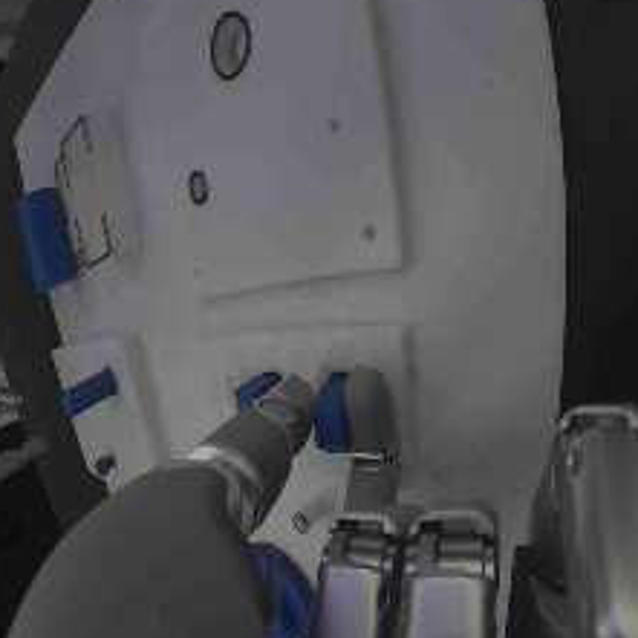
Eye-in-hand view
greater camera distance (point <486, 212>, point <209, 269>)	Point <209, 269>.
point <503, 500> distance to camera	12.3 cm.
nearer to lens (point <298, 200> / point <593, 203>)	Point <593, 203>.
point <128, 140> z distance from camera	20.0 cm.
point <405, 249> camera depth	12.6 cm.
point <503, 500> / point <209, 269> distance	14.1 cm.
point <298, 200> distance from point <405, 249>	4.0 cm.
